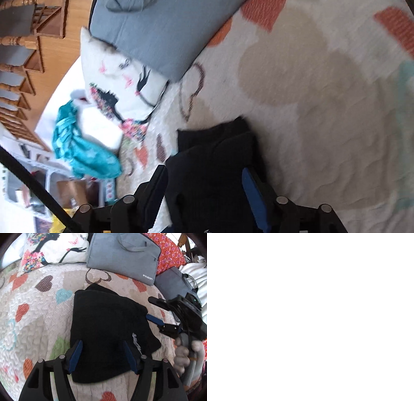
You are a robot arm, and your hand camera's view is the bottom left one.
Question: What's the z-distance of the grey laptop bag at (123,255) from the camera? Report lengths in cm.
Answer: 25.5cm

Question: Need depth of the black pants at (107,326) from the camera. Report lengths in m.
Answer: 0.134m

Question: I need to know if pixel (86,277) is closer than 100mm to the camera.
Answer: No

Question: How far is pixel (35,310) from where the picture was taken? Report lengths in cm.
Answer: 15.9cm

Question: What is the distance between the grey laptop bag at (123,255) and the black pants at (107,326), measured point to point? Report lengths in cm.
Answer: 33.0cm

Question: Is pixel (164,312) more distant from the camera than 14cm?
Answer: Yes

